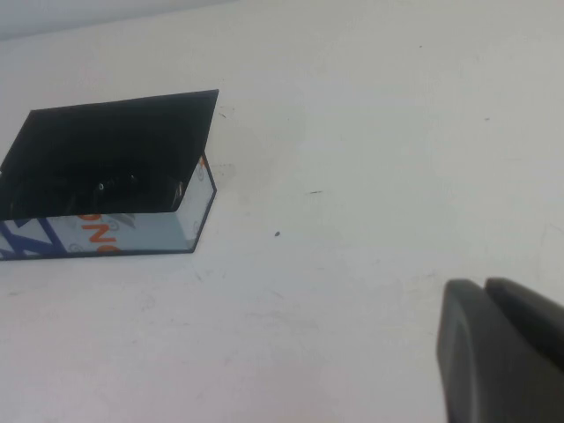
In this image, the depth of pixel <354, 225> is roughly 346 millimeters.
Looking at pixel <317, 304> and pixel <107, 70>, the camera sits closer to pixel <317, 304>.
In this image, the depth of pixel <334, 274> is roughly 317 millimeters.
Relative to the camera, pixel <41, 278> sits at a depth of 370 millimeters.
The estimated depth of pixel <452, 107> from the camera is 430 millimeters.
Pixel <359, 168> is at a depth of 393 millimeters.
